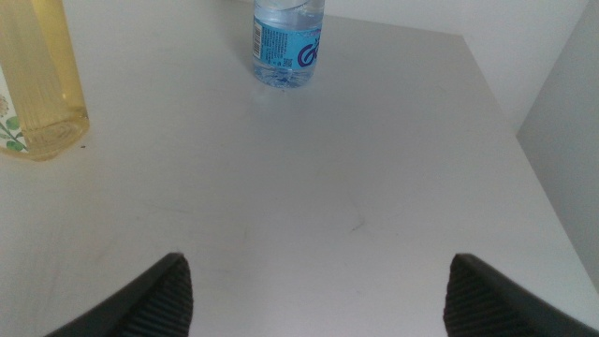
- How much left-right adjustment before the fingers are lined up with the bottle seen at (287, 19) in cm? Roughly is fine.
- 2 cm to the left
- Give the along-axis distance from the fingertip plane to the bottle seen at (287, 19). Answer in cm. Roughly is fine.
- around 30 cm
